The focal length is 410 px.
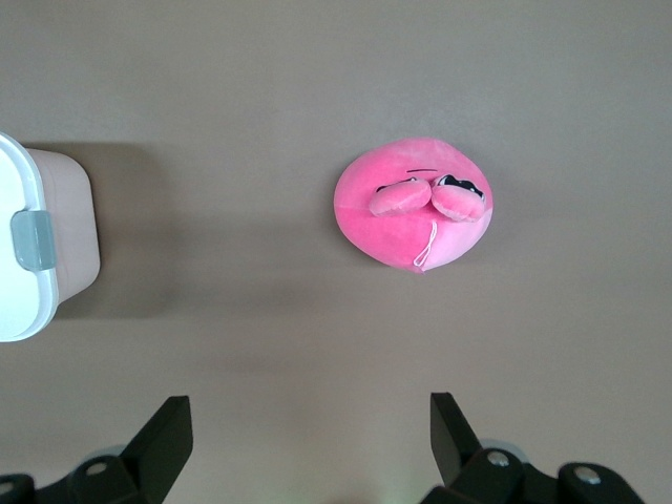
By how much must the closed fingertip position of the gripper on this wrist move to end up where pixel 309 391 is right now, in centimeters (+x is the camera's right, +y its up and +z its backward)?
(-3.4, -15.0, -45.6)

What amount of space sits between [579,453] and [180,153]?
2.449 ft

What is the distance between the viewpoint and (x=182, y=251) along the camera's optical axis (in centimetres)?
58.2

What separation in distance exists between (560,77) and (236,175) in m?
0.446

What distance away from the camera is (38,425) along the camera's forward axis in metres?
0.646

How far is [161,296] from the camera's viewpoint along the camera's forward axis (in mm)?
597

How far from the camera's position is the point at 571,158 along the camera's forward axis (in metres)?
0.541

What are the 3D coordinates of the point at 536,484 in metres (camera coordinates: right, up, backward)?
(0.049, -0.058, -0.100)

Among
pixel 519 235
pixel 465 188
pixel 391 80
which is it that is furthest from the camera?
pixel 519 235

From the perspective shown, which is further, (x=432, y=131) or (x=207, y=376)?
(x=207, y=376)

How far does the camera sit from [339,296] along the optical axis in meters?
0.589

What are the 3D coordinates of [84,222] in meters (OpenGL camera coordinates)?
(-0.333, 0.041, -0.528)

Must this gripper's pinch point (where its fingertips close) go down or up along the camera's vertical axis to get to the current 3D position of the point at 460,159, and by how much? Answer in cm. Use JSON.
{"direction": "up", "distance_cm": 17.0}

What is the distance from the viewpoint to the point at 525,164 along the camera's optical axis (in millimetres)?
545

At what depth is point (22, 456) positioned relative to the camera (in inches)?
25.88

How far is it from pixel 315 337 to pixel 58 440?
1.500 feet

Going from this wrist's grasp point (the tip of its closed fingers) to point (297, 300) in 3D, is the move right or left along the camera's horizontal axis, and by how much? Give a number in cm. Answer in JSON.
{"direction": "left", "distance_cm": 4.9}

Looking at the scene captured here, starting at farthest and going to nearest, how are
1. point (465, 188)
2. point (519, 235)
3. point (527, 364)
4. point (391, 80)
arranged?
point (527, 364) > point (519, 235) > point (391, 80) > point (465, 188)

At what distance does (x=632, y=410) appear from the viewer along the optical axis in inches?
24.04

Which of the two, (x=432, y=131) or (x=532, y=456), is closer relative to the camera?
(x=432, y=131)

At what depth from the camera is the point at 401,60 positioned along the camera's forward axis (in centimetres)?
52.3

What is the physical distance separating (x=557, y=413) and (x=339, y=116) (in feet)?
1.792

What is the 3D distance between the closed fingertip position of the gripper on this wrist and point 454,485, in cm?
7.8

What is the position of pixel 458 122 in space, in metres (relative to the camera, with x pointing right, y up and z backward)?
(0.158, 0.174, -0.536)

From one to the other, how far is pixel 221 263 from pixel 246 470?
0.345 metres

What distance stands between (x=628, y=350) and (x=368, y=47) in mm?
568

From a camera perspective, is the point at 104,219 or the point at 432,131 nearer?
the point at 432,131
